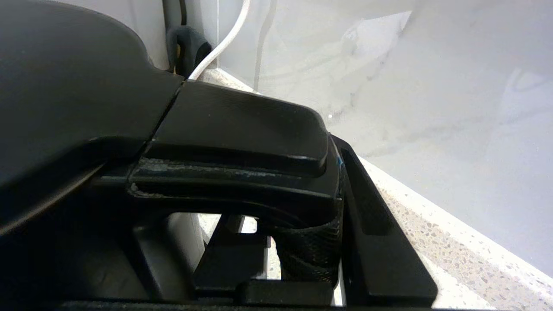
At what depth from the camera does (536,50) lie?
158 mm

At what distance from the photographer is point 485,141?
0.619ft

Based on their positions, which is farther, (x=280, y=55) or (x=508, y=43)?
(x=280, y=55)

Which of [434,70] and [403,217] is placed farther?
[403,217]

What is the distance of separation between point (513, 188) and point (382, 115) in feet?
0.347

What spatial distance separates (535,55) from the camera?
0.159m

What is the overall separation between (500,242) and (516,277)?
0.024 metres

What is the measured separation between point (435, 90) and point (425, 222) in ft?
0.352

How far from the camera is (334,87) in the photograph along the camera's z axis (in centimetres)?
26.7

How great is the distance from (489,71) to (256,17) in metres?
0.225

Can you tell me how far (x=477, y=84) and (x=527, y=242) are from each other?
0.117 m

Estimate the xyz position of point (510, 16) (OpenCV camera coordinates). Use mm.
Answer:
(138, -84, 163)

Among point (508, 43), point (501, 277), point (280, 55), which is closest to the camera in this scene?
point (508, 43)

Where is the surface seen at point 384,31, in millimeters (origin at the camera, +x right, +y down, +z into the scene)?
(83, -98, 214)

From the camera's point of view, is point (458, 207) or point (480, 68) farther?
point (458, 207)

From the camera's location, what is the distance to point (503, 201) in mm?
195

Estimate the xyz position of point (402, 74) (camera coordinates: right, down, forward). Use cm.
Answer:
(9.7, -6.4, 21.5)

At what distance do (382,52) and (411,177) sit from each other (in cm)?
10.7

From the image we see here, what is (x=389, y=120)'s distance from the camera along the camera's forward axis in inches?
9.39

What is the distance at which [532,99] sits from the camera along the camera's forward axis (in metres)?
0.165

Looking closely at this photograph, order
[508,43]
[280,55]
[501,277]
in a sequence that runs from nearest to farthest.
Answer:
[508,43]
[501,277]
[280,55]

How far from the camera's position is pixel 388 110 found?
0.235m

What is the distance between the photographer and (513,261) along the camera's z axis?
0.201 metres
